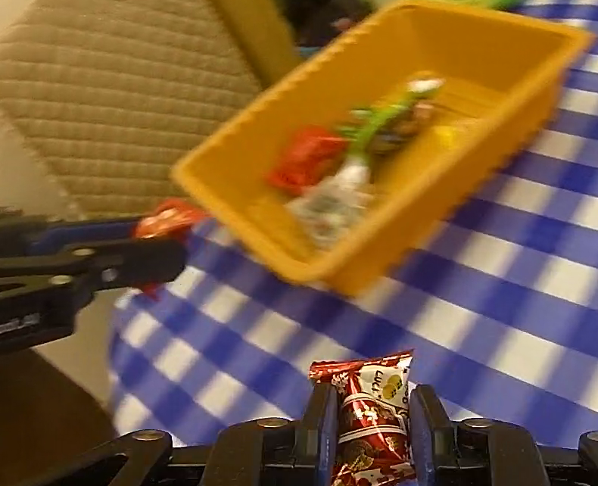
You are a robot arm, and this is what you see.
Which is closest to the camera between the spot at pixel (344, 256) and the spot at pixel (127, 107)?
Measured from the camera, the closer of the spot at pixel (344, 256) and the spot at pixel (127, 107) is the spot at pixel (344, 256).
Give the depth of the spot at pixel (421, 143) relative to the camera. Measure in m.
The depth of the spot at pixel (421, 143) is 0.437 m.
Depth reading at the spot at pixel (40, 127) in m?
The spot at pixel (40, 127) lies at roughly 0.869 m from the camera.
